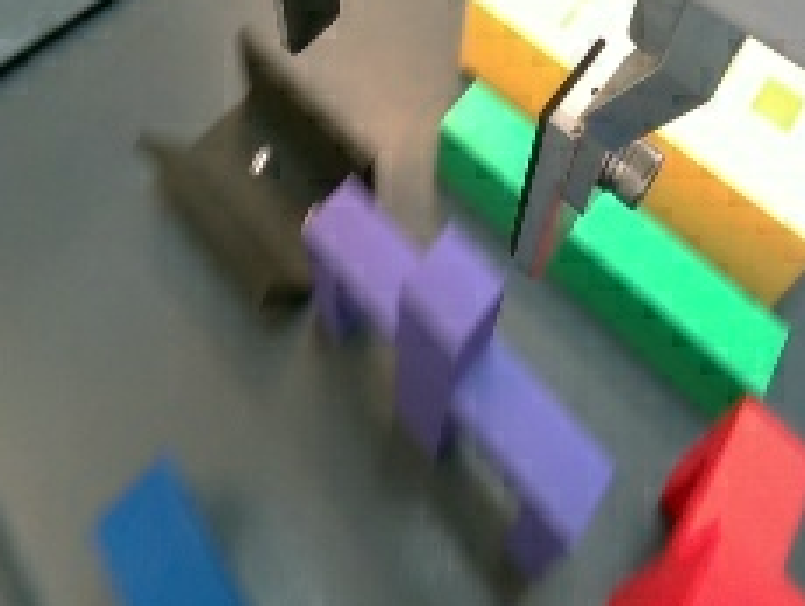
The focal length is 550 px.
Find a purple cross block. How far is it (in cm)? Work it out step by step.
Pixel: (453, 299)
Edges: (400, 323), (478, 355)
Apparent size = √((478 - 400)² + (355 - 323)²) = 84 px
Real size ≈ 3.3 cm
Distance = focal length · real size / apparent size = 550 · 3.3 / 84 = 21.6 cm
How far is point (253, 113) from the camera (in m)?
0.38
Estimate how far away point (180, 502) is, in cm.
23.7
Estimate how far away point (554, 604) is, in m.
0.25
